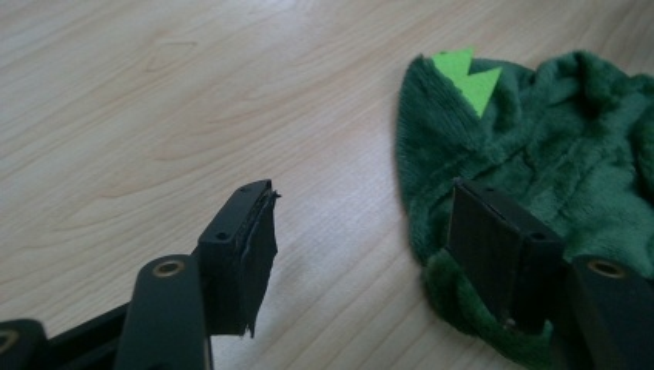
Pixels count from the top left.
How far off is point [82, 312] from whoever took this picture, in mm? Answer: 137 mm
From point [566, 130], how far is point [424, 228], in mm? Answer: 93 mm
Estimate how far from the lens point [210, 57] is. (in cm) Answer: 18.8 cm
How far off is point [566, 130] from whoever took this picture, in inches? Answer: 6.7 in
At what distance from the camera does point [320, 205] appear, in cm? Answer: 15.8 cm
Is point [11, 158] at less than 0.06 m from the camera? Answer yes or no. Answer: No
